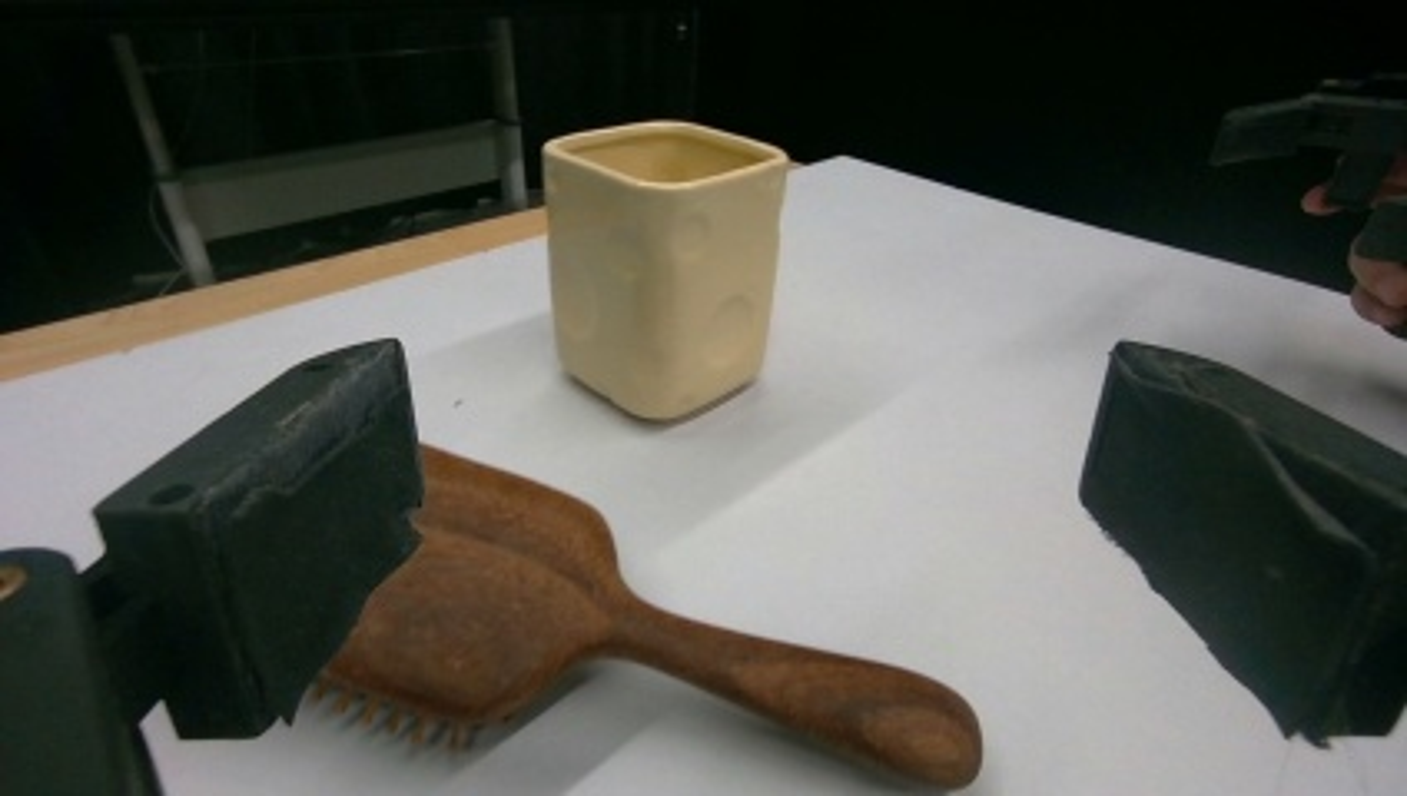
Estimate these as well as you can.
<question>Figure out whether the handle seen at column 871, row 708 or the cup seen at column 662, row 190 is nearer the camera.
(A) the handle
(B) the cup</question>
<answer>A</answer>
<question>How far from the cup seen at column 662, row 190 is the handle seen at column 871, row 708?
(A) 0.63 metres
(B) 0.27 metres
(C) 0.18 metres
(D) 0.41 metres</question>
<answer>C</answer>
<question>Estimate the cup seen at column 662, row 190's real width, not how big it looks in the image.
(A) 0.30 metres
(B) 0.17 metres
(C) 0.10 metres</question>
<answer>C</answer>
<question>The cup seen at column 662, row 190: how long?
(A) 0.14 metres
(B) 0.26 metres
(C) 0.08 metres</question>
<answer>A</answer>
